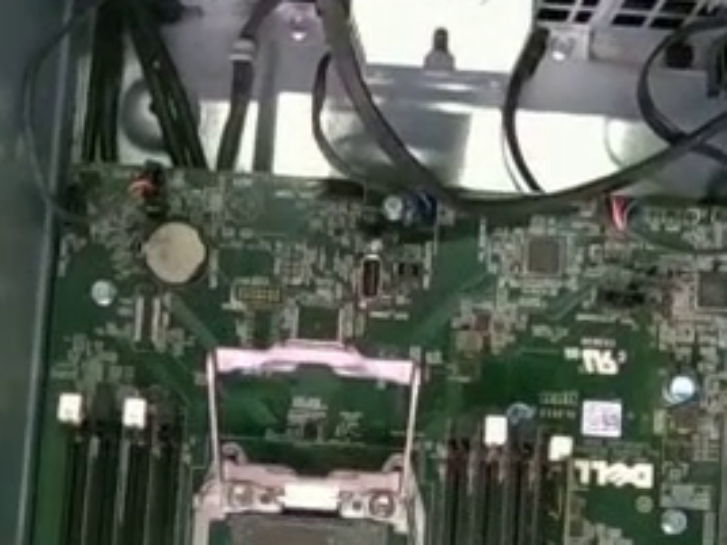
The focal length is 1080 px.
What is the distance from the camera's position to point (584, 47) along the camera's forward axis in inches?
15.51

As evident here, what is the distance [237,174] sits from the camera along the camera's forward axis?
0.370 metres

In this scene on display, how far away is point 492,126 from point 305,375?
0.367 ft

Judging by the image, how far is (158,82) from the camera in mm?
386

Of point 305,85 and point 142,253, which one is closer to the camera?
point 142,253

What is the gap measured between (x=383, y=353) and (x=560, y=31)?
0.433 ft

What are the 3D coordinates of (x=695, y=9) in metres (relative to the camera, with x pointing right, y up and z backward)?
(0.110, 0.086, -0.370)

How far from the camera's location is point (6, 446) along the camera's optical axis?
32.3 cm

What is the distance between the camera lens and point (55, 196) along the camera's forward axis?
0.357 metres

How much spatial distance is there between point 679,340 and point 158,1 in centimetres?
21.4

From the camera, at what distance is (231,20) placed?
0.397m

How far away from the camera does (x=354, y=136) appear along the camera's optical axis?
386mm

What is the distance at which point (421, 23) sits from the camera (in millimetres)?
294

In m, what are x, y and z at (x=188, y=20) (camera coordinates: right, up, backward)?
(-0.062, 0.089, -0.397)

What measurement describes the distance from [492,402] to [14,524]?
160 millimetres

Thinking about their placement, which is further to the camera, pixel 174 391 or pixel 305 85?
pixel 305 85

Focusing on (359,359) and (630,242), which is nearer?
(359,359)
